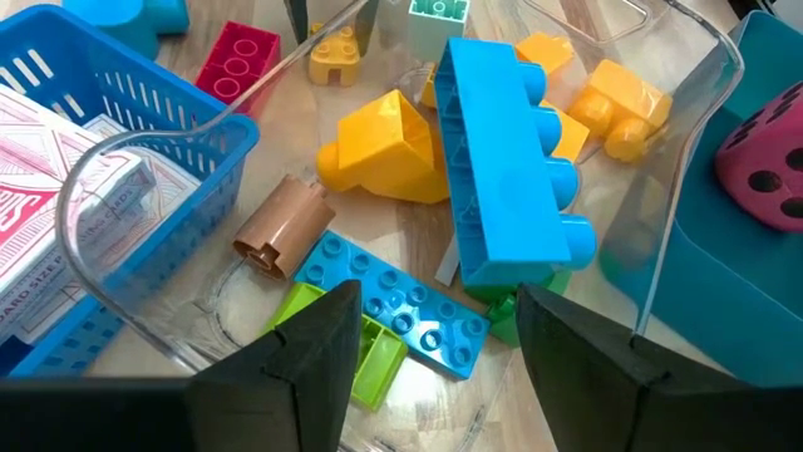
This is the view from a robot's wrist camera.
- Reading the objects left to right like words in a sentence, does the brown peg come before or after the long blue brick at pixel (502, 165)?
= before
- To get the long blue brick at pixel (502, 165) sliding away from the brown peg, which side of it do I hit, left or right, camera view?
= left
